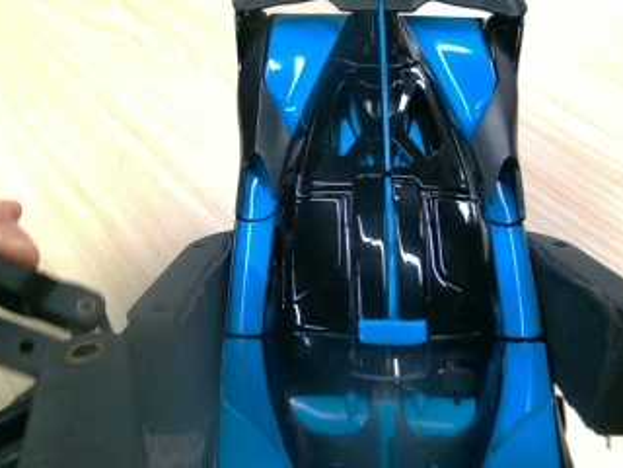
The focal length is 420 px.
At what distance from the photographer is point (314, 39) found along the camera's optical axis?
0.086m

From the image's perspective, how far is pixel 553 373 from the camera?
0.246 feet

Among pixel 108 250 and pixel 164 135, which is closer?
pixel 108 250

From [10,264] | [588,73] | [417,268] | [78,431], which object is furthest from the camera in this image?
[588,73]

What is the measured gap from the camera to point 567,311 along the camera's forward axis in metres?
0.072

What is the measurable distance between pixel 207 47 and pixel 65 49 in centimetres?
11.7

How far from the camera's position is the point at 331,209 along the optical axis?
8.0 centimetres

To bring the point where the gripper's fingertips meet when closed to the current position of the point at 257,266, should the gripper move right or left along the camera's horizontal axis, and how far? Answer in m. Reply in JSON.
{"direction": "left", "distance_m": 0.026}

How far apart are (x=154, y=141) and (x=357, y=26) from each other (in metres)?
0.214

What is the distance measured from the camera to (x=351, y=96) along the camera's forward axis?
0.275 feet

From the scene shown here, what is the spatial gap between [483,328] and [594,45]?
25.7 centimetres

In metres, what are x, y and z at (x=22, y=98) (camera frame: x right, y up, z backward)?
(-0.206, 0.097, -0.312)

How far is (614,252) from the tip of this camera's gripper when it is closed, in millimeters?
149

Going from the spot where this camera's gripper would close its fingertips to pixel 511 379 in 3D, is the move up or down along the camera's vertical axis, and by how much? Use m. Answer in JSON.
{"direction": "down", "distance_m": 0.019}

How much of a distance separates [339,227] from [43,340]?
9.1 centimetres

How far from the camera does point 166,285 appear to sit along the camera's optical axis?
7.5 cm

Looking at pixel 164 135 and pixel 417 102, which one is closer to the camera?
pixel 417 102

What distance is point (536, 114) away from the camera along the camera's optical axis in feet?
0.757

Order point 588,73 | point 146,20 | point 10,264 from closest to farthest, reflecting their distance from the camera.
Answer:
point 10,264 < point 588,73 < point 146,20

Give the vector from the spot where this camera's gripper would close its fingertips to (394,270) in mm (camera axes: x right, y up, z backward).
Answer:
(0, 0, 35)

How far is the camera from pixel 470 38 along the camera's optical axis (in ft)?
0.273

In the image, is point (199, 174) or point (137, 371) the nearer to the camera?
point (137, 371)

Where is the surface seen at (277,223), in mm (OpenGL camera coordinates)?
(-6, 2, -82)

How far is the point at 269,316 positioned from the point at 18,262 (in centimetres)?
8.3

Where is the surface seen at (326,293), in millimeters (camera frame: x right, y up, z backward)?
(3, -11, -78)

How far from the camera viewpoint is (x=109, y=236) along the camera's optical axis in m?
0.243
